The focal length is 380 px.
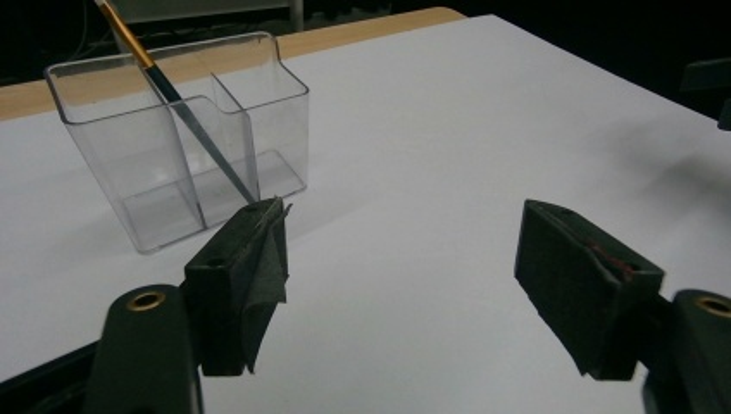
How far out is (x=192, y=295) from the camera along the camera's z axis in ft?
0.227

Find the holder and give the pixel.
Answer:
(181, 137)
